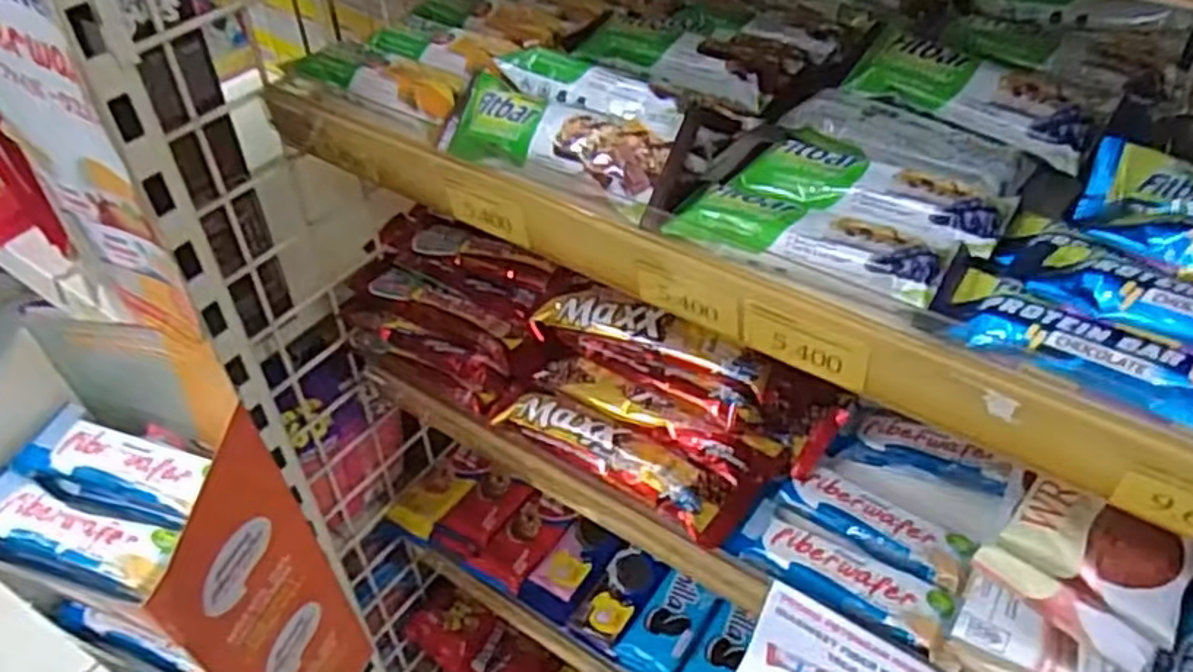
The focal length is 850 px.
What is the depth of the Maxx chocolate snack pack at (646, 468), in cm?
51.2
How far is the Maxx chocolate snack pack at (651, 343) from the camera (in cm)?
52.3
